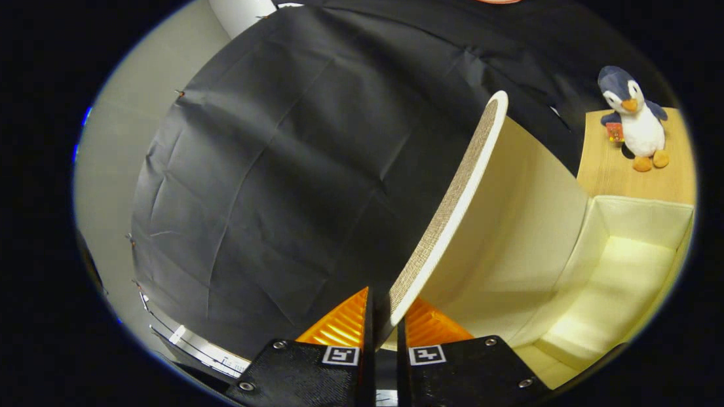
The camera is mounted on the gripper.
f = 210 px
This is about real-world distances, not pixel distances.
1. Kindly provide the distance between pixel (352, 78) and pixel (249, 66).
475 millimeters
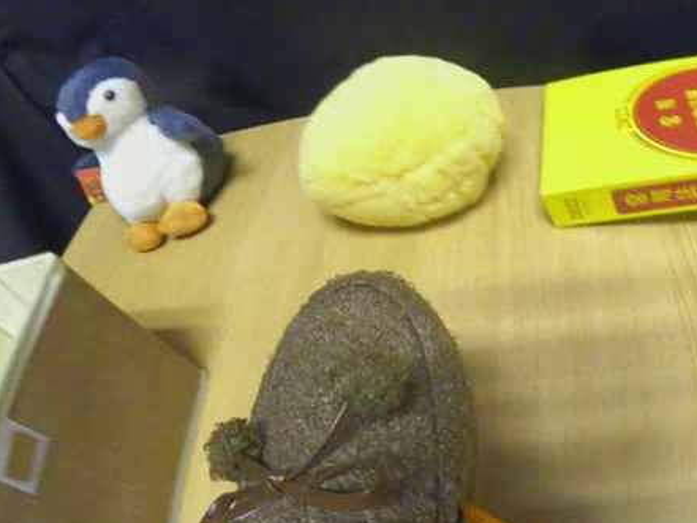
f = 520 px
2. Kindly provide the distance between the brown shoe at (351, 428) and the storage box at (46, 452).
215 millimeters
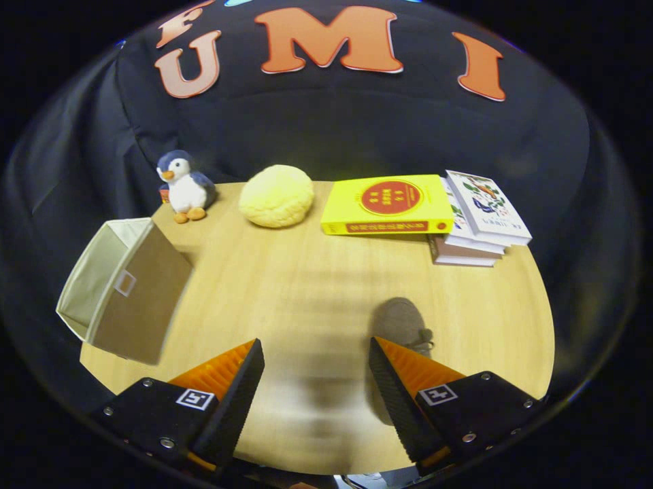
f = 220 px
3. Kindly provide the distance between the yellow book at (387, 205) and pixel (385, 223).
52 millimeters
